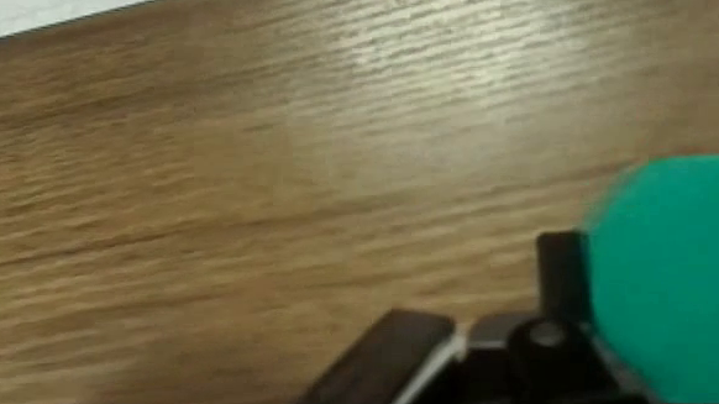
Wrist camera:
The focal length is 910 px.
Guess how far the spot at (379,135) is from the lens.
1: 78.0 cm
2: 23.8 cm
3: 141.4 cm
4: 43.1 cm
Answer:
2: 23.8 cm
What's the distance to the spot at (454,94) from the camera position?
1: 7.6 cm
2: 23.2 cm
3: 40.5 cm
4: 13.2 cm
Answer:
2: 23.2 cm
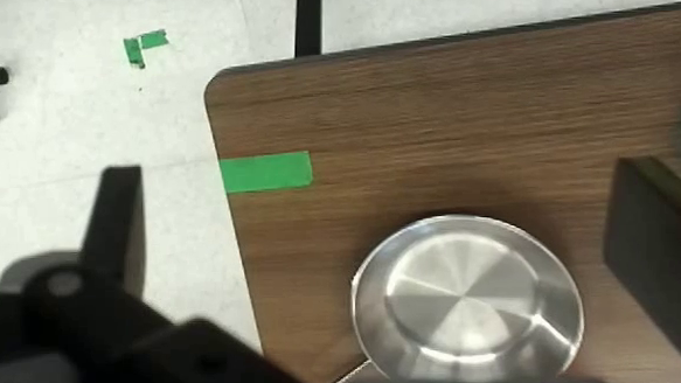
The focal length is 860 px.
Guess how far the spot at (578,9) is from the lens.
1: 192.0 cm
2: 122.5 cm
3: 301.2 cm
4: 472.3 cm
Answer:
2: 122.5 cm
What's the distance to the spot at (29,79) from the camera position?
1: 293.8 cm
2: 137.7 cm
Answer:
2: 137.7 cm
